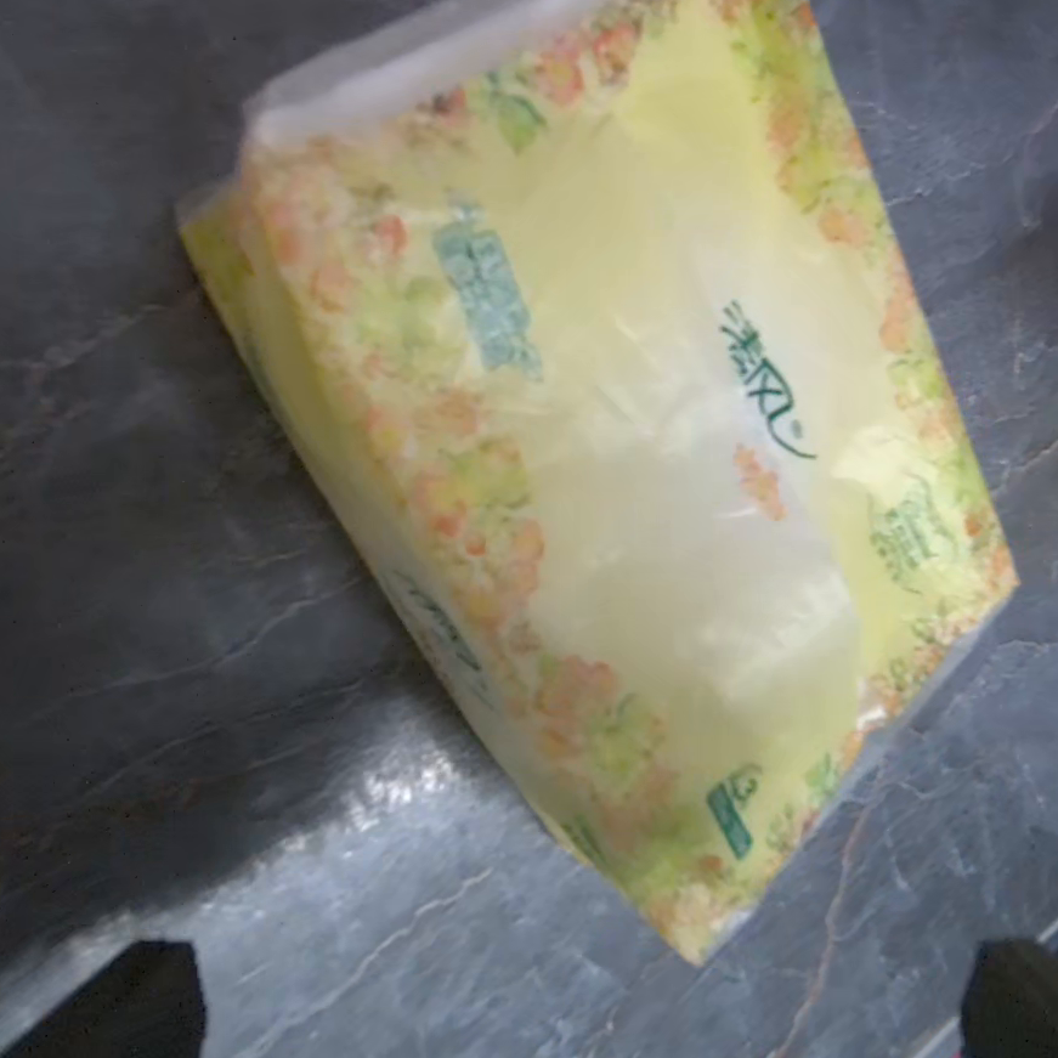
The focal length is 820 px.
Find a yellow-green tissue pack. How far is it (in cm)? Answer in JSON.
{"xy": [546, 244], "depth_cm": 10.1}
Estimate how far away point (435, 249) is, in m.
0.094
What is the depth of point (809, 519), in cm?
12.5
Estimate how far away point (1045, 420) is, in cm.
24.4
